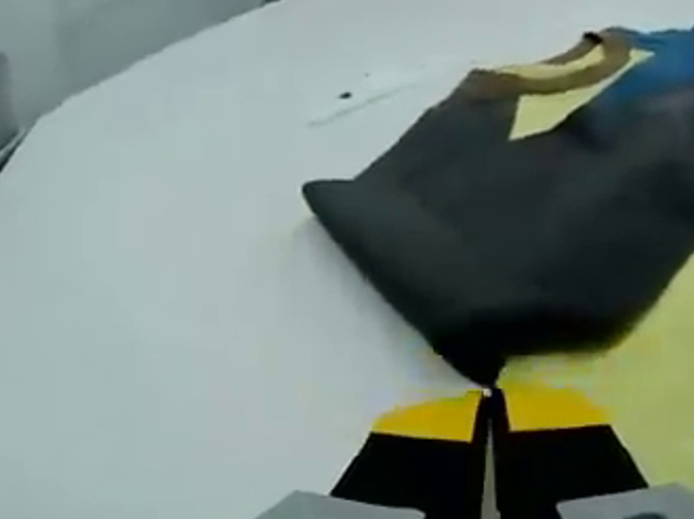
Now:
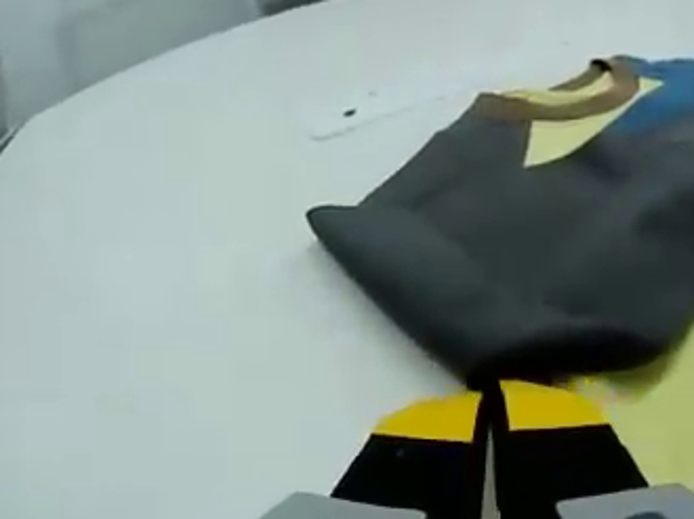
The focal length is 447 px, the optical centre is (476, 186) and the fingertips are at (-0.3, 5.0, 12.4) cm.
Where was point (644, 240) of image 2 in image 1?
[624, 210]
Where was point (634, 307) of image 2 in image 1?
[609, 278]
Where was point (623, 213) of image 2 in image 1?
[606, 183]
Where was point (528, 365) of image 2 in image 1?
[507, 339]
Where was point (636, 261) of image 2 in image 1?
[615, 232]
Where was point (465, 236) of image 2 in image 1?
[452, 210]
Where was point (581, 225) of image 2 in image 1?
[564, 197]
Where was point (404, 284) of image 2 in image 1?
[393, 259]
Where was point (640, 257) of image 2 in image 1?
[619, 227]
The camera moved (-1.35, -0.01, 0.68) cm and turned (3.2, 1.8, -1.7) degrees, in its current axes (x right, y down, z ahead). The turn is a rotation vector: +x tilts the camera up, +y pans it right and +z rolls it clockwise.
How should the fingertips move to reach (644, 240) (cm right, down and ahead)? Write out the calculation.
Same point in image 1: (624, 210)
Lens distortion: too large to triangulate
Depth ≈ 17.1 cm
Right of the camera ≈ 6.8 cm
Down from the camera ≈ 2.2 cm
Offset = (right, down, depth) − fingertips = (6.8, 2.2, 17.1) − (-0.3, 5.0, 12.4) = (7.1, -2.8, 4.7) cm
Would the fingertips close on that exact spot? no
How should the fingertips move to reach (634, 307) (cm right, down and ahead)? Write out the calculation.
Same point in image 1: (609, 278)
Lens distortion: too large to triangulate
Depth ≈ 14.4 cm
Right of the camera ≈ 5.5 cm
Down from the camera ≈ 4.2 cm
Offset = (right, down, depth) − fingertips = (5.5, 4.2, 14.4) − (-0.3, 5.0, 12.4) = (5.8, -0.8, 2.0) cm
Would the fingertips close on that exact spot? no
